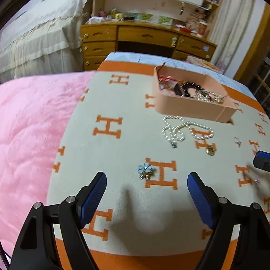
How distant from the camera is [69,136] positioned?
195 mm

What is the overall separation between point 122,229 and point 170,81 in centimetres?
28.4

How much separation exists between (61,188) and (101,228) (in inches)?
3.05

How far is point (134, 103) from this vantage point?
0.248 meters

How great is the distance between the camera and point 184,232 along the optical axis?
12.3cm

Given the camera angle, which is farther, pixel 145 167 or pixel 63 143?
pixel 63 143

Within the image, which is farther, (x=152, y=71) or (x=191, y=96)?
(x=152, y=71)

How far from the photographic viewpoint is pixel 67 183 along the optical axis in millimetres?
153

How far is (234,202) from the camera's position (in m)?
0.142

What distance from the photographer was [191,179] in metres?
0.102

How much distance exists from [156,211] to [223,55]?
4.107 ft

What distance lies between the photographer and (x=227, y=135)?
0.223 m

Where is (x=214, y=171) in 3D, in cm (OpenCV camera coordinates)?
(13.1, 6.0, 17.5)

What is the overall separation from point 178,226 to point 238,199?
0.124 metres

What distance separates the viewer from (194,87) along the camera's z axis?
29.9 cm

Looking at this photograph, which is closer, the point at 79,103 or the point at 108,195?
the point at 108,195

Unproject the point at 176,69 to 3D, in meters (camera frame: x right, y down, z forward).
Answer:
(0.099, -0.165, 0.276)
